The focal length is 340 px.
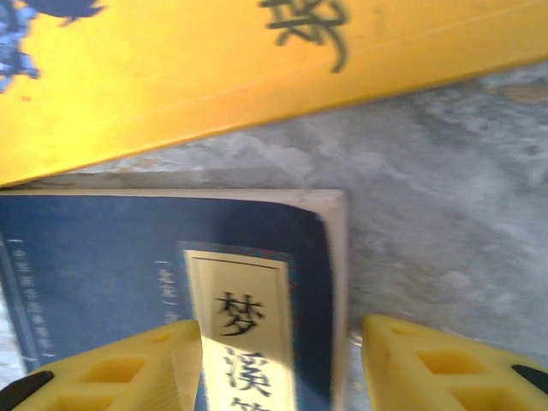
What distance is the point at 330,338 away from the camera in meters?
0.09

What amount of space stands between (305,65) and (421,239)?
0.163 feet

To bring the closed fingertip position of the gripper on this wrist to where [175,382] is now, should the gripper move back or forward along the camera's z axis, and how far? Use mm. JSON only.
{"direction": "back", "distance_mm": 19}

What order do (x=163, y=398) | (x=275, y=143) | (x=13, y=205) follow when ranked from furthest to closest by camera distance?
(x=13, y=205) → (x=275, y=143) → (x=163, y=398)

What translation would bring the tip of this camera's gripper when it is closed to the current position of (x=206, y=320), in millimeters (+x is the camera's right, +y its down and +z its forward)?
(-21, -2, 4)

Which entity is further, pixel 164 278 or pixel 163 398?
pixel 164 278

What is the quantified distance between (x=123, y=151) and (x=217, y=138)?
0.02 metres

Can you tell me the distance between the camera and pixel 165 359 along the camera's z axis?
2.71 inches

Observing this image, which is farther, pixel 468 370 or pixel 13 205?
pixel 13 205

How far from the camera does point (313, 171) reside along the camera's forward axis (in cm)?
8.5

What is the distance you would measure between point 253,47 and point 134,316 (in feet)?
0.29

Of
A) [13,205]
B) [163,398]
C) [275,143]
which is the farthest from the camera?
[13,205]

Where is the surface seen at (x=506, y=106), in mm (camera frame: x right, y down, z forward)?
(48, -21, 69)

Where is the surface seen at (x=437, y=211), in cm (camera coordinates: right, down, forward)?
(3.9, 0.1, 7.9)

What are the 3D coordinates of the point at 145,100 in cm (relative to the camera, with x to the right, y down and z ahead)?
(-3.1, -2.5, 7.9)

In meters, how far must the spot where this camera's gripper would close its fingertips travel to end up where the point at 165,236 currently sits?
0.04

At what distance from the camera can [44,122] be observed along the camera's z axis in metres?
0.09

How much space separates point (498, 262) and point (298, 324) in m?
0.05

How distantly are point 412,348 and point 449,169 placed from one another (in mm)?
40

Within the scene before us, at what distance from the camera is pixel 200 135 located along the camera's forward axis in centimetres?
7.8

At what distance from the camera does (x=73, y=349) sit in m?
0.12

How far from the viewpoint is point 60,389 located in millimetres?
59

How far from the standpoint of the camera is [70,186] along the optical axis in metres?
0.11

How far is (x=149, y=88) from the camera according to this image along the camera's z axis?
0.255 ft

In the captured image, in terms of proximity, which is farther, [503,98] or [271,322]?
[271,322]

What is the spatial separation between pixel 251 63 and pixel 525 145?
60mm

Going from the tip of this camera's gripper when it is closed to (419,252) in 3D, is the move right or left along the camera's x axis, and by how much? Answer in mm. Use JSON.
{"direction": "right", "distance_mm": 35}
